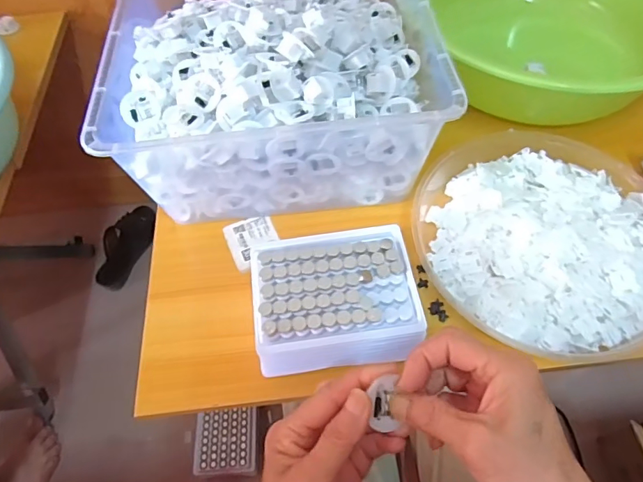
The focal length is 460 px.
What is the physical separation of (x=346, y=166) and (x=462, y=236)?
0.436ft

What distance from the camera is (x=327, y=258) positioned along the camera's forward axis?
1.269 ft

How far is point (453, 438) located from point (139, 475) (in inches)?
31.99

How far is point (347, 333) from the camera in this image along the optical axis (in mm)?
362

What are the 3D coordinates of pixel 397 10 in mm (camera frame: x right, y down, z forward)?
(84, -256, 500)

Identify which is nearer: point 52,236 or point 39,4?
point 39,4

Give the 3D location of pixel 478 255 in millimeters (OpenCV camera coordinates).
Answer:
(144, 13, 425)

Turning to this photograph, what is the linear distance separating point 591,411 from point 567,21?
0.693m

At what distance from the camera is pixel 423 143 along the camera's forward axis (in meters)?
0.402

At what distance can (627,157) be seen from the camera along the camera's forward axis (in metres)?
0.505

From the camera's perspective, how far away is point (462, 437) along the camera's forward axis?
9.43 inches

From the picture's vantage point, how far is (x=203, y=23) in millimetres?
442

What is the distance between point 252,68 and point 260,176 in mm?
96

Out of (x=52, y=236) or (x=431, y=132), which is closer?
(x=431, y=132)

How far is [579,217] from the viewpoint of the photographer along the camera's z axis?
41.9cm

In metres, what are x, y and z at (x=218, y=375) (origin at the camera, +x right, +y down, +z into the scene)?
(-0.089, 0.116, 0.406)

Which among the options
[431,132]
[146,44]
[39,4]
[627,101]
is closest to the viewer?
[431,132]

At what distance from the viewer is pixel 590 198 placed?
44.0 centimetres

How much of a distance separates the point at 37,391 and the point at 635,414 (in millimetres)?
1074

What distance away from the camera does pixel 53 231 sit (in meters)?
0.980

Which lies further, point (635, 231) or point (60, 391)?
point (60, 391)

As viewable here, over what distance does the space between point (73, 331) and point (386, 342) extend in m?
0.860

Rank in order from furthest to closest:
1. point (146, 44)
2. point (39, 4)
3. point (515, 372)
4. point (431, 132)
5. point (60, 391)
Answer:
1. point (60, 391)
2. point (39, 4)
3. point (146, 44)
4. point (431, 132)
5. point (515, 372)
